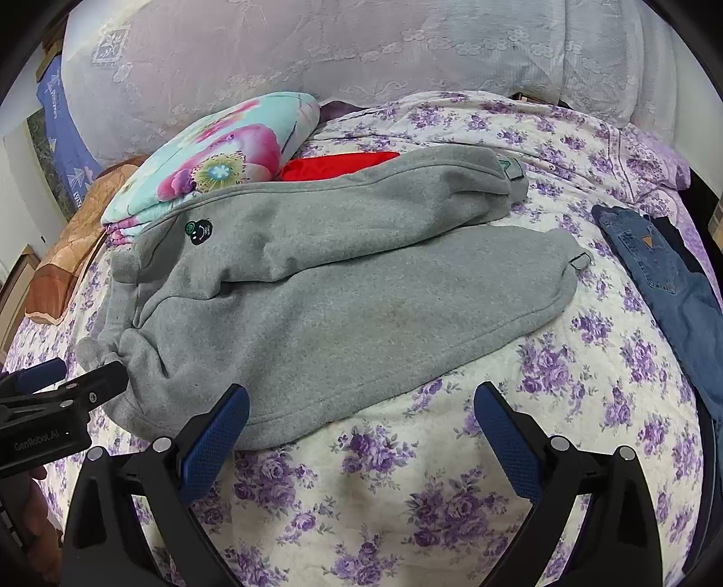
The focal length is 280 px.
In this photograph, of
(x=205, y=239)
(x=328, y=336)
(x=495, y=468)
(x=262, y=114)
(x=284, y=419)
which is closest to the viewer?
(x=495, y=468)

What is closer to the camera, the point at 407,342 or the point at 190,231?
the point at 407,342

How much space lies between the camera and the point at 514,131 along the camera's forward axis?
0.416 m

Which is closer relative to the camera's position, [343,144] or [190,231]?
[190,231]

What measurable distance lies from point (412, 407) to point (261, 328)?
0.170 meters

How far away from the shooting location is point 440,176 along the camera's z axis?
0.278 meters

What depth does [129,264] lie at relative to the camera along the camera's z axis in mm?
269

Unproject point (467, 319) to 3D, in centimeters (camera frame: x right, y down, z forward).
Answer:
(10.6, 1.2, 26.7)

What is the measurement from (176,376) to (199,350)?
39mm

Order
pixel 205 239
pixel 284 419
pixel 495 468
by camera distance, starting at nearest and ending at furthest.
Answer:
pixel 495 468 → pixel 284 419 → pixel 205 239

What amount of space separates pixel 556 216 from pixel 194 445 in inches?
19.78

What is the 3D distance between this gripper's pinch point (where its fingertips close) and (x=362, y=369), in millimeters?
121

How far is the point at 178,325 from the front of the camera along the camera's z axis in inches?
9.93

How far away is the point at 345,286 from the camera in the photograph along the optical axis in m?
0.310

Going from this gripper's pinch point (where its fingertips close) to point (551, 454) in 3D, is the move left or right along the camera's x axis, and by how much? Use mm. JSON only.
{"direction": "right", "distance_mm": 55}

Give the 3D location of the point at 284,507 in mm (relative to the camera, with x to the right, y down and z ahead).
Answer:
(-65, 169, 183)

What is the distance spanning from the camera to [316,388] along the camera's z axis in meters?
0.240

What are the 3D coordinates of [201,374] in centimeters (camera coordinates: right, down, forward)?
(-16.3, 6.9, 24.4)

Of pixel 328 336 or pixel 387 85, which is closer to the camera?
pixel 328 336

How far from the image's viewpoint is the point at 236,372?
24.5 centimetres

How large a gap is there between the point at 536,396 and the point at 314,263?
0.270 m

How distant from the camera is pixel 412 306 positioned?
28.3cm

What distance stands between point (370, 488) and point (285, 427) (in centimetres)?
8.9

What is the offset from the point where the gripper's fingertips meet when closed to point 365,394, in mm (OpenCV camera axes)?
(2, 40, 104)

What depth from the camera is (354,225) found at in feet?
1.031

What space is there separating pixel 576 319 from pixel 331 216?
0.320 m

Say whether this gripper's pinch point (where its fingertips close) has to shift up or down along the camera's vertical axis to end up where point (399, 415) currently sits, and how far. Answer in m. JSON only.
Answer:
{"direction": "down", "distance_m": 0.056}
